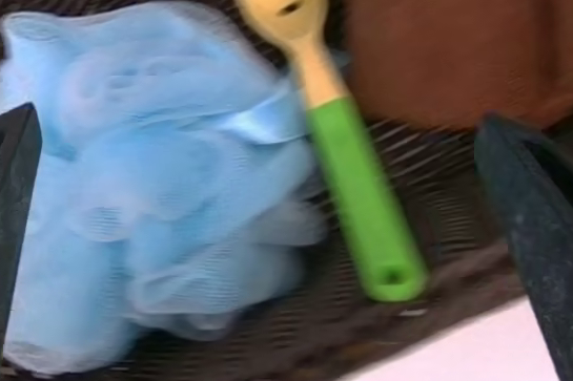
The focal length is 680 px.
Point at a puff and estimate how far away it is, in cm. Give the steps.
Position in the image: (151, 173)
Edges: (83, 15), (163, 330)
Size in the image = √((163 - 83)² + (330 - 15)²) = 325 px
Physical size ≈ 11.8 cm
Depth = focal length × physical size / size in the image = 680 × 11.8 / 325 = 24.7 cm
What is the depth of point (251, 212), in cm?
23.9
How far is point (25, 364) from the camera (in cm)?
25.5
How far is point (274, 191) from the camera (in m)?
0.244
